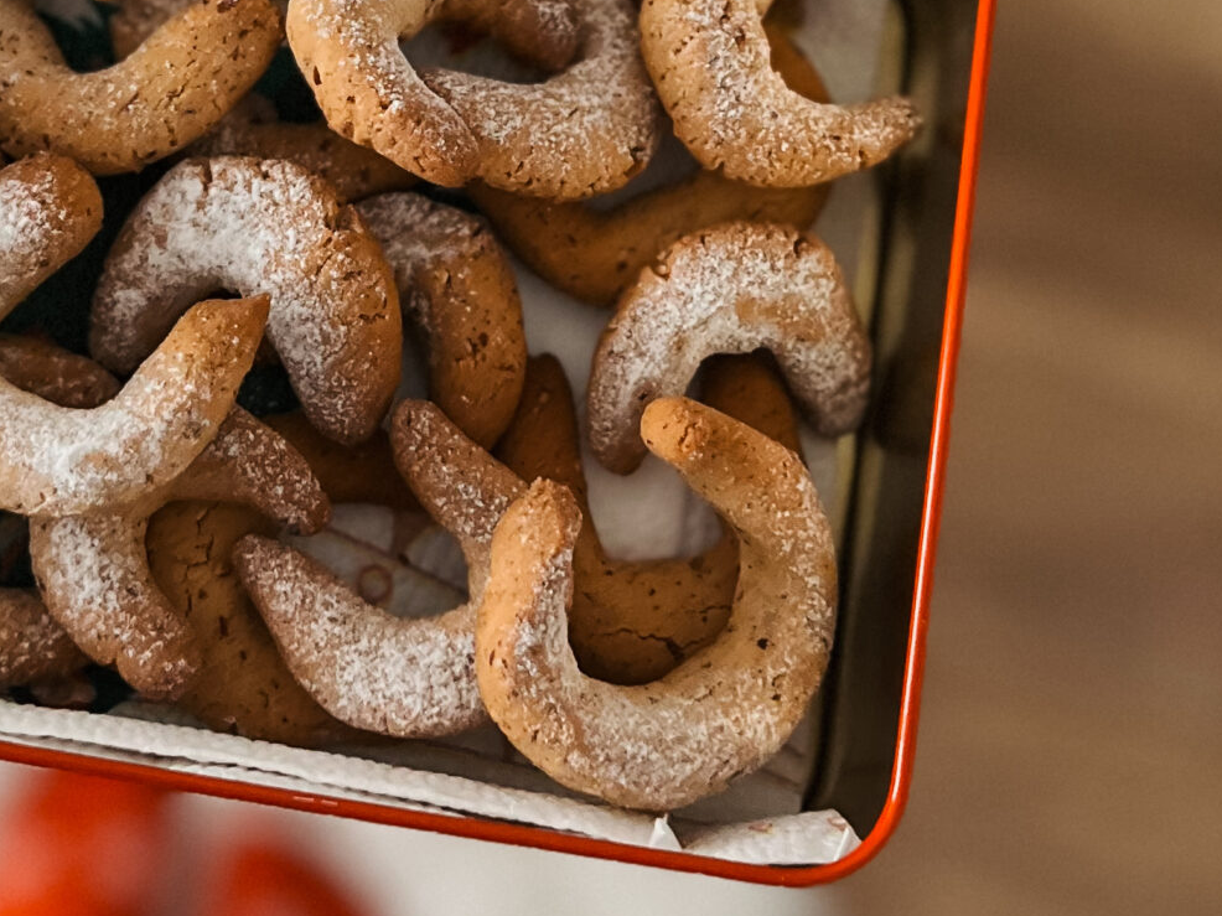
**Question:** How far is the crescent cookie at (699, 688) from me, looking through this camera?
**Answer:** 43.2 cm

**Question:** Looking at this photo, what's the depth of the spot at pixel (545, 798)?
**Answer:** 42.5 cm

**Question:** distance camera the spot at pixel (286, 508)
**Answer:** 44.4 cm

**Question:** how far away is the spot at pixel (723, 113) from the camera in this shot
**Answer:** 44.7 cm

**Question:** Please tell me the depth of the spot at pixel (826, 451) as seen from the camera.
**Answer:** 45.8 cm

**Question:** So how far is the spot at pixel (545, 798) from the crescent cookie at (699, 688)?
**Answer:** 2.9 cm

